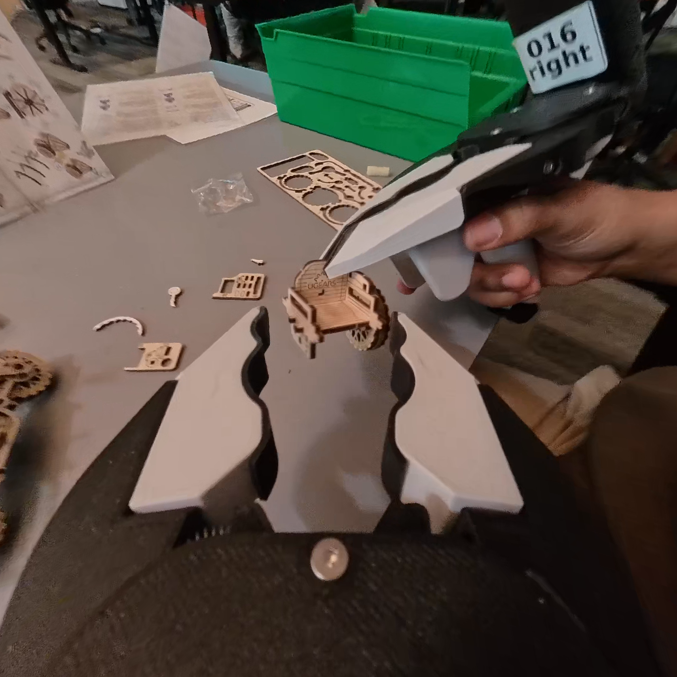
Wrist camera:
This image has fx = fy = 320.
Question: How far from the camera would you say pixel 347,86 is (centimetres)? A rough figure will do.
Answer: 38 centimetres

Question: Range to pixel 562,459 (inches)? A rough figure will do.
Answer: 8 inches

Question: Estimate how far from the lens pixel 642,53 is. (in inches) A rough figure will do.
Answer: 6 inches

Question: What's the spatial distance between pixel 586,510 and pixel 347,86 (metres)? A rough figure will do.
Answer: 0.46 metres

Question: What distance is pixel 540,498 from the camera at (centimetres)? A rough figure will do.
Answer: 6 centimetres

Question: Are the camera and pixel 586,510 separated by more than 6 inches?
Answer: nope

